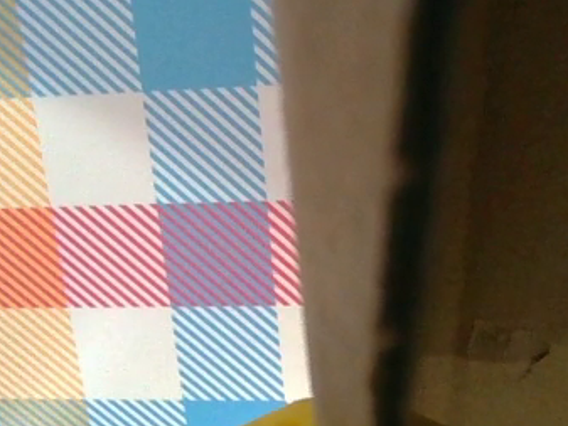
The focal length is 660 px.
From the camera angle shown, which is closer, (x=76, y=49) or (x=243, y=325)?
(x=76, y=49)

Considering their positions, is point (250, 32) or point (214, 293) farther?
point (214, 293)

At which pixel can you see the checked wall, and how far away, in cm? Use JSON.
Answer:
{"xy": [19, 115], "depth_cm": 51.8}

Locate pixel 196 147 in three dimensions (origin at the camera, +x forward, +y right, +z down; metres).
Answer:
(0.504, -0.065, -0.050)

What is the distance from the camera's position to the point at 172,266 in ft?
1.76

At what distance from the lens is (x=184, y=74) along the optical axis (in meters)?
0.49

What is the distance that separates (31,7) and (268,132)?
0.20 metres

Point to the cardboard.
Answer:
[339,115]

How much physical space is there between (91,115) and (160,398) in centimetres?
24.4

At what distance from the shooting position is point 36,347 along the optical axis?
1.907 feet

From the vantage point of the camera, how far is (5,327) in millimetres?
580

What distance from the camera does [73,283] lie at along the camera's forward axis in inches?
21.90

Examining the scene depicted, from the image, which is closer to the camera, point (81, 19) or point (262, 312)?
point (81, 19)

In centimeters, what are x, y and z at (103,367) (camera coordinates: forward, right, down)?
(57.6, -15.1, 13.0)

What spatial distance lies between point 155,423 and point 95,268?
5.80 inches

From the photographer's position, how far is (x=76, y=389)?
58.8 centimetres

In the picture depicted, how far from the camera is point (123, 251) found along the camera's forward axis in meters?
0.54

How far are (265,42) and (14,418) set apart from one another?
0.40 m

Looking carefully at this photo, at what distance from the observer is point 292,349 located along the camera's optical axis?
54.4 centimetres
